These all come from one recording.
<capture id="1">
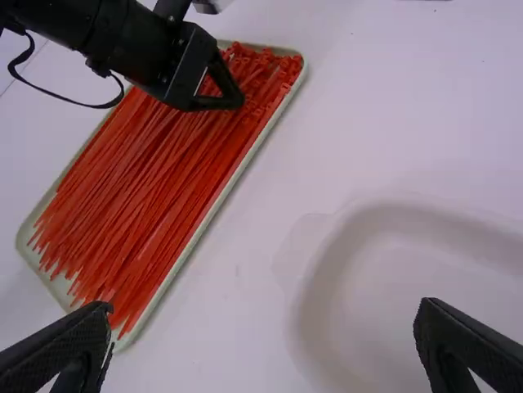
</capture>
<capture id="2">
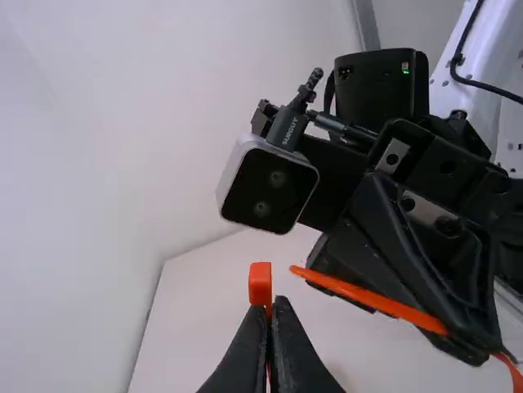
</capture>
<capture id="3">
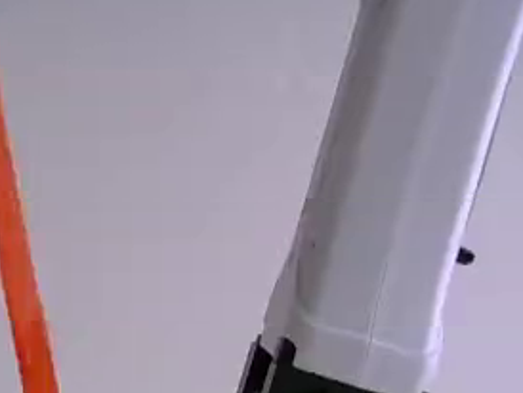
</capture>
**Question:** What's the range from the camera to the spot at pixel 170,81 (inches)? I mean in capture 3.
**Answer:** 30.7

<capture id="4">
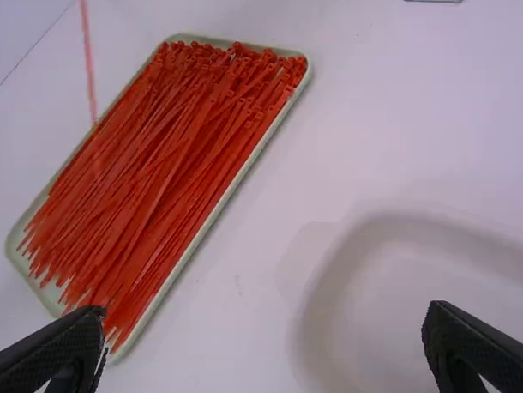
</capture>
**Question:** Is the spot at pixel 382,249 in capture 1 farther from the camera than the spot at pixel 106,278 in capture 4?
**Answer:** Nope.

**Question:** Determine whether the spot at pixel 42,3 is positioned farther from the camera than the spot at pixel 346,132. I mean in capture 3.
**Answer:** Yep.

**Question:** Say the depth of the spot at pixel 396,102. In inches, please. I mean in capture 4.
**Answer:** 12.3

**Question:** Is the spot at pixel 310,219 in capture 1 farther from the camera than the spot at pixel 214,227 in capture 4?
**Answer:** Nope.

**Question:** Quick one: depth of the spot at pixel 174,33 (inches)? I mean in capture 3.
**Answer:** 30.6

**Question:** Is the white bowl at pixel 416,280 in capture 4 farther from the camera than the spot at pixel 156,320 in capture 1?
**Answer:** Nope.

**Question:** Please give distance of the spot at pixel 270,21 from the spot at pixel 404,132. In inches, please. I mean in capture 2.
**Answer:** 29.9

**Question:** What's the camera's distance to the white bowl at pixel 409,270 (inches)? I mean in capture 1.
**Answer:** 9.2

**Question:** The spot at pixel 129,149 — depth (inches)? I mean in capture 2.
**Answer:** 34.1

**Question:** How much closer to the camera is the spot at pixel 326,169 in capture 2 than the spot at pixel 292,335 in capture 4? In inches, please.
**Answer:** 3.4

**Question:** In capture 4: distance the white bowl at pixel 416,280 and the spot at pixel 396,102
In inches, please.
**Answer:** 6.6

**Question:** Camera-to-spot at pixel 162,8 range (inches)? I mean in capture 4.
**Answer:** 22.3

